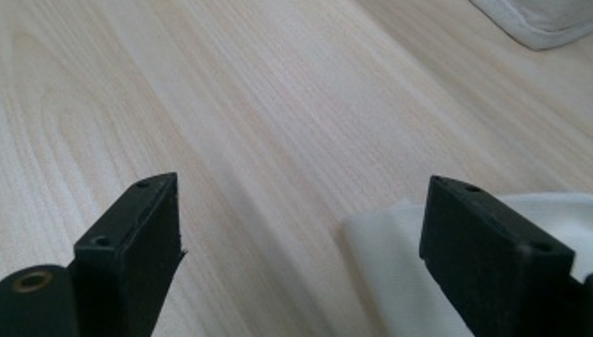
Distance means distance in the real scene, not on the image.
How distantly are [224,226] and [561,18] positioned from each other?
0.462 feet

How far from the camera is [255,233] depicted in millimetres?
134

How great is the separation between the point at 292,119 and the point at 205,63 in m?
0.045

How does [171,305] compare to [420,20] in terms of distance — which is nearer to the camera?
[171,305]

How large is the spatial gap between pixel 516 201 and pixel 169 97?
132mm

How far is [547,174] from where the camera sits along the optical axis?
0.142 metres

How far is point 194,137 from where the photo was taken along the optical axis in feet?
0.481

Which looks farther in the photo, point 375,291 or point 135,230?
point 375,291

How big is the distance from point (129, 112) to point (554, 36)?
0.166 meters

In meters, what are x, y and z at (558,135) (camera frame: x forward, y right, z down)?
(0.148, 0.093, -0.012)

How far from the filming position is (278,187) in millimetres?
140

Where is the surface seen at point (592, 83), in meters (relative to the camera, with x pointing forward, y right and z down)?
(0.156, 0.110, -0.032)

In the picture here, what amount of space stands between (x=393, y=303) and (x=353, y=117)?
0.221 feet

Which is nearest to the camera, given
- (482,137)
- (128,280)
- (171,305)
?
(128,280)

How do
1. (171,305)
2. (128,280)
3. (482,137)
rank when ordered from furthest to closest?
(482,137) > (171,305) > (128,280)

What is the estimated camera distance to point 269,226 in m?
0.135

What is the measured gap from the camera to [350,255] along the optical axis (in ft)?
0.431

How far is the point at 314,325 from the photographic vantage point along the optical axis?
123 mm

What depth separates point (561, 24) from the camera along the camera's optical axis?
15.0 cm

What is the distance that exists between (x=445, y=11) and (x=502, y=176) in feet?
0.243

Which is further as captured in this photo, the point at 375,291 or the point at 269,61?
the point at 269,61

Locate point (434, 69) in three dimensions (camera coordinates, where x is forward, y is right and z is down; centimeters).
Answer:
(15.8, 5.4, -3.9)

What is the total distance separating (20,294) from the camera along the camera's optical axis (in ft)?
0.183
